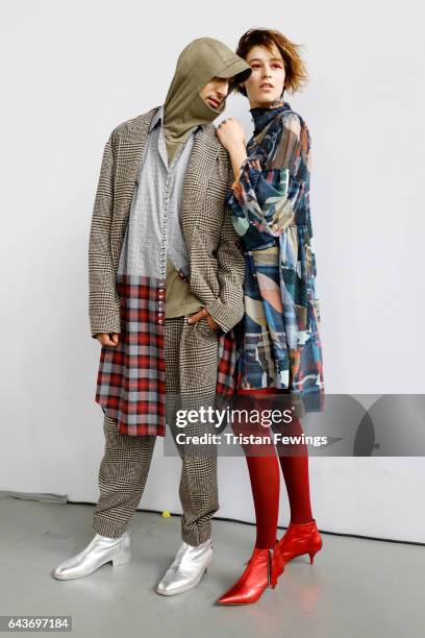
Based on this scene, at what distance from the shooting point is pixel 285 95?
2.04 m

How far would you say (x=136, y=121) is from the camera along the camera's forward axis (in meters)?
1.67

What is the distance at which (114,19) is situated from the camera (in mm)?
2223

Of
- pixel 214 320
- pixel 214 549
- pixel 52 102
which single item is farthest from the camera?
pixel 52 102

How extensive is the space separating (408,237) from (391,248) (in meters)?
0.06

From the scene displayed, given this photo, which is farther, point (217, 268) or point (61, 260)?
point (61, 260)

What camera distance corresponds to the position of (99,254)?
164cm

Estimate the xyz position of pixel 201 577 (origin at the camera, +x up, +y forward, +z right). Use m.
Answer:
(-0.71, 1.68, -0.03)

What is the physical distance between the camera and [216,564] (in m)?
1.80

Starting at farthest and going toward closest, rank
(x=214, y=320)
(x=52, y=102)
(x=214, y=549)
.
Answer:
(x=52, y=102) → (x=214, y=549) → (x=214, y=320)

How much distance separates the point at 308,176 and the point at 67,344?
3.88ft

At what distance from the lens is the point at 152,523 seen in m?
2.13

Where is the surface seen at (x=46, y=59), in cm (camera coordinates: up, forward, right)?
(99, 233, -63)

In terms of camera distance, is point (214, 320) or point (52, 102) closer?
point (214, 320)

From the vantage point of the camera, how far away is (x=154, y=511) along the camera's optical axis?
2260mm

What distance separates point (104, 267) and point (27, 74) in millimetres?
1163

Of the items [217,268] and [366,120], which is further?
[366,120]

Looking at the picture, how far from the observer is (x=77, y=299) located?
2322 mm

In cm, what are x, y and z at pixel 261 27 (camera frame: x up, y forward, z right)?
(96, 202, 16)

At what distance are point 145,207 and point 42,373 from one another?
104 centimetres

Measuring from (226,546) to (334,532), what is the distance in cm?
38

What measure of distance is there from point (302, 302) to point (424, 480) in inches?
31.0

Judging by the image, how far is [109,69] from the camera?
2.24 metres
